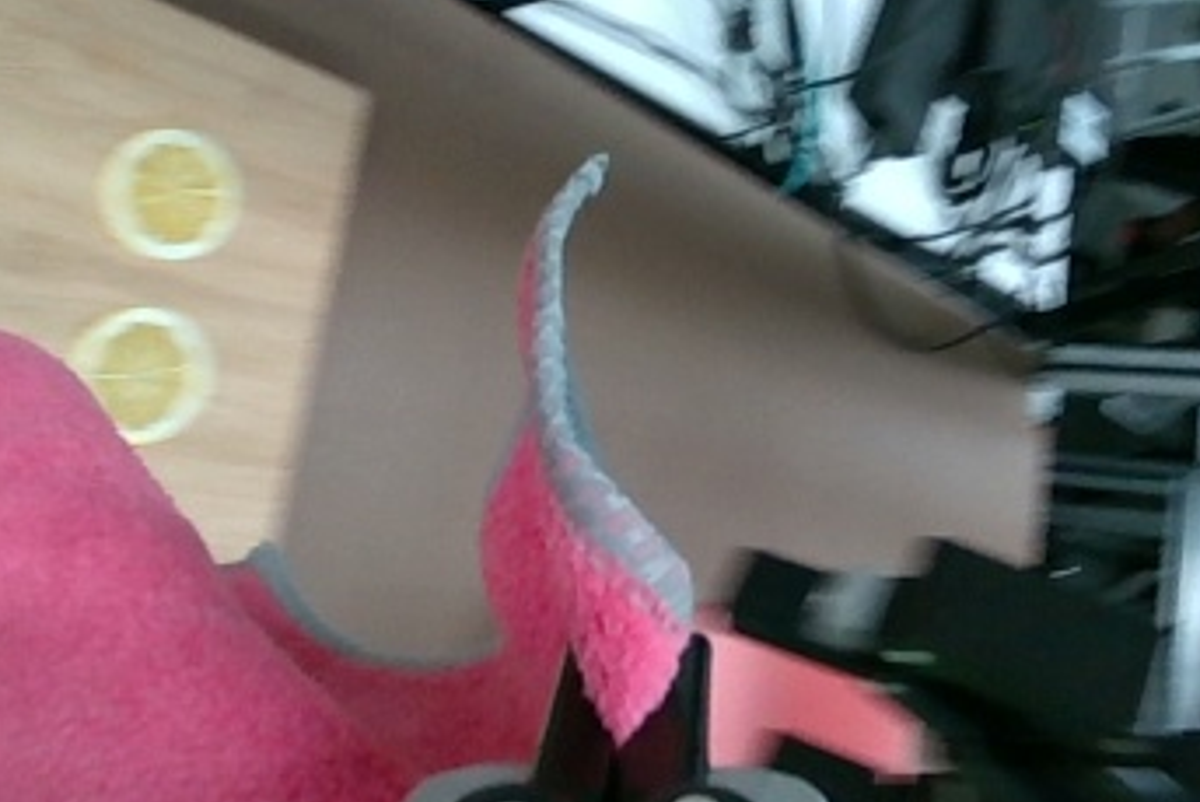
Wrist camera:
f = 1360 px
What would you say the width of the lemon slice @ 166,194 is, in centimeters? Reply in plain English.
It's about 6.4 cm across.
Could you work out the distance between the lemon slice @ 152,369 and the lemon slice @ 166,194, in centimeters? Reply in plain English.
Estimated: 7.8 cm.
